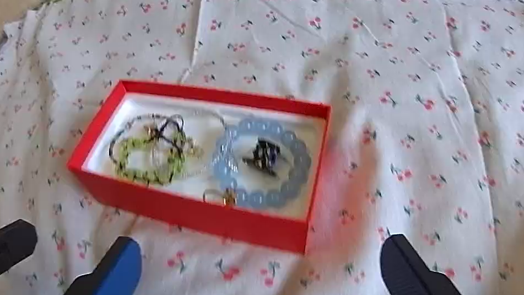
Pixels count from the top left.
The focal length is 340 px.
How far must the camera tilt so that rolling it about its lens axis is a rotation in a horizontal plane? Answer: 34 degrees.
